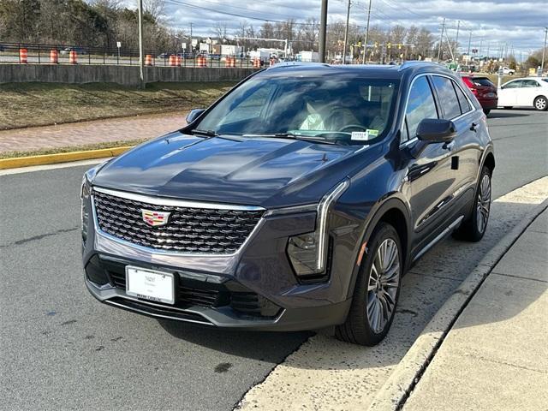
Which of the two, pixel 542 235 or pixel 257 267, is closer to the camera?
pixel 257 267

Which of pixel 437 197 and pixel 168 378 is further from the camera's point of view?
pixel 437 197

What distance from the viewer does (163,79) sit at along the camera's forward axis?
3347 cm

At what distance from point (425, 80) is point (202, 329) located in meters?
2.80

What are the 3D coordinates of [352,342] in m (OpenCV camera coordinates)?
(0.50, 0.87, 3.64)

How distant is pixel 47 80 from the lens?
2580 centimetres

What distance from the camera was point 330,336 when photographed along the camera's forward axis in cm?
388

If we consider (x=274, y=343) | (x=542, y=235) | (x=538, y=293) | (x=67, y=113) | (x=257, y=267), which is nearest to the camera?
(x=257, y=267)

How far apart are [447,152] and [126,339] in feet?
9.72

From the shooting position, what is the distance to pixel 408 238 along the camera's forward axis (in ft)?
13.1

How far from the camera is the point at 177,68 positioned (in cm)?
3462

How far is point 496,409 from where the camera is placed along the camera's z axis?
2.91 meters

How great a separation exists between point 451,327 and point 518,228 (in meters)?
2.97

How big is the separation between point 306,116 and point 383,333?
169 centimetres

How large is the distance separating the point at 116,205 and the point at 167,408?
3.87 ft

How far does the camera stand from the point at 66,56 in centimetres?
4000

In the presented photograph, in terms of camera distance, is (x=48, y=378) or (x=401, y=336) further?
(x=401, y=336)

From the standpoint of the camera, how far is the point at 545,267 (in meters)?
5.11

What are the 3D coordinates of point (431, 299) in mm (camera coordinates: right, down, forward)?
(1275, 761, 4645)

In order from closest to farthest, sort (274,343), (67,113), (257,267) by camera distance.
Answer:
(257,267) → (274,343) → (67,113)

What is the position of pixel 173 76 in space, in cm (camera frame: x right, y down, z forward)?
(-602, -771, 3422)

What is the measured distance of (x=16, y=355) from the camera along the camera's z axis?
3.47m

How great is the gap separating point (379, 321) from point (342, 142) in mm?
1244
